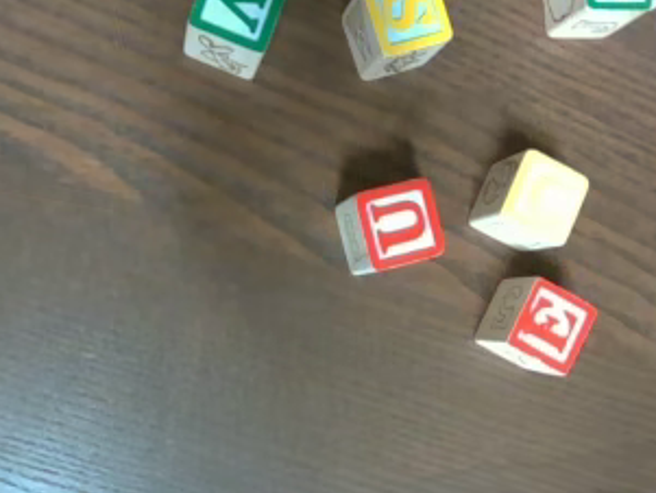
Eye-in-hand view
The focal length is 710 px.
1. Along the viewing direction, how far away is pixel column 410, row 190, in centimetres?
27.5
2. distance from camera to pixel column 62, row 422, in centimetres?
26.4
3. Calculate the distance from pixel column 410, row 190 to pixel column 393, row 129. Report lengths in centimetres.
4.4
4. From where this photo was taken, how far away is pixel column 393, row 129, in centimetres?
30.8
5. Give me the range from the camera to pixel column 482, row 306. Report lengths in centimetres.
31.1
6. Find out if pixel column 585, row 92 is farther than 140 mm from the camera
Yes.
